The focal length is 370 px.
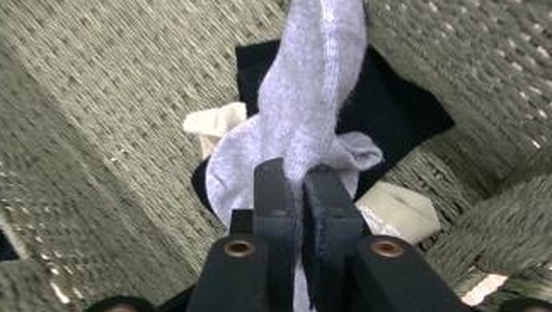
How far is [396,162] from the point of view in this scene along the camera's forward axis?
23.1 cm

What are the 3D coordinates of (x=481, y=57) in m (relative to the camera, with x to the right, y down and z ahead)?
(0.110, -0.053, 0.205)

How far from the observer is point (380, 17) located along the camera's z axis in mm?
254

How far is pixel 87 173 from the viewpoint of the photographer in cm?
25.9

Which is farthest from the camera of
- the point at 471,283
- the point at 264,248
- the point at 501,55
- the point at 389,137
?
the point at 389,137

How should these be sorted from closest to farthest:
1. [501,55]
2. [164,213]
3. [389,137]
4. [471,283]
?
1. [471,283]
2. [501,55]
3. [389,137]
4. [164,213]

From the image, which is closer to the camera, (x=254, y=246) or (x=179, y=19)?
(x=254, y=246)

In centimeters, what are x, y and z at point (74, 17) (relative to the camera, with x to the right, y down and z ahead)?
(-15.3, -10.5, 27.5)

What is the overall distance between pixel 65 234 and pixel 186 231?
7.6 centimetres

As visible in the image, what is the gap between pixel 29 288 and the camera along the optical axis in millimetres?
167

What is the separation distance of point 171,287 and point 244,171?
0.357ft

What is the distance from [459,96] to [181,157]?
18.7 cm

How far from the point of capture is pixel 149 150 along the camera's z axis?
10.15 inches

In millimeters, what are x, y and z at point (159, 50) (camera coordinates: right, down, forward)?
(-85, -77, 267)

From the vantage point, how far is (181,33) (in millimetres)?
268

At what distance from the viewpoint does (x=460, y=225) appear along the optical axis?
22.1cm

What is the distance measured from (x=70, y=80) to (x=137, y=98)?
5.5 cm

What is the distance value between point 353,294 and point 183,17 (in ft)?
0.81

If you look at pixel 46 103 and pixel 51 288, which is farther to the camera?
pixel 46 103

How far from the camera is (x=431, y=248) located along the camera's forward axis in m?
0.23

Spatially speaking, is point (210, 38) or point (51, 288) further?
point (210, 38)

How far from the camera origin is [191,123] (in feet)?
0.66

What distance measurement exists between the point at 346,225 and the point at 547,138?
189 mm
